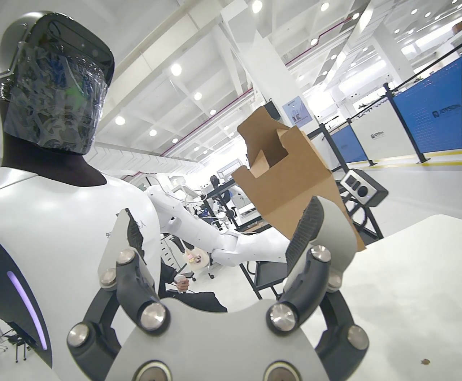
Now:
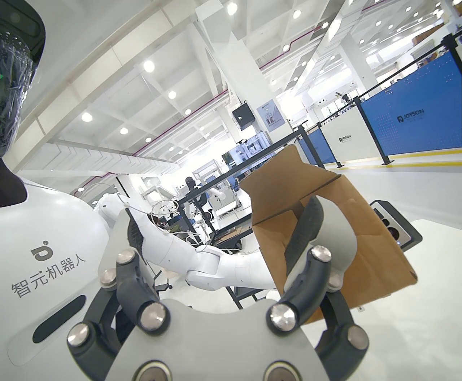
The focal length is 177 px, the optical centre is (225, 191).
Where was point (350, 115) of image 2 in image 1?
[382, 111]
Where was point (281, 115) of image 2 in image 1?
[308, 112]
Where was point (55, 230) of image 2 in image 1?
[123, 204]
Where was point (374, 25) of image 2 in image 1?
[410, 13]
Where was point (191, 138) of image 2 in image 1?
[216, 138]
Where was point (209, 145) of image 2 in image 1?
[233, 145]
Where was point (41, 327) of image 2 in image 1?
hidden
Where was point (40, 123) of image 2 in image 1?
hidden
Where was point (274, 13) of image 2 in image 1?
[299, 7]
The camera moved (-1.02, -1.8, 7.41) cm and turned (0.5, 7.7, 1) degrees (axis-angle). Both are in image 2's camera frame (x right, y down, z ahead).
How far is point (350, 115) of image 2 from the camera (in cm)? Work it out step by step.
Same point in image 1: (382, 111)
Lens distortion: too large to triangulate
Depth by eye ≈ 272.7 cm
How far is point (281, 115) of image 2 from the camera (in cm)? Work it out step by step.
Same point in image 1: (308, 112)
Lens distortion: small
Corrected for the turn = (308, 112) rotated by (-0.5, -7.7, -1) degrees = (279, 117)
Disparity in x = 279 − 281 = -2 px, too small to triangulate
Depth by eye ≈ 383.8 cm
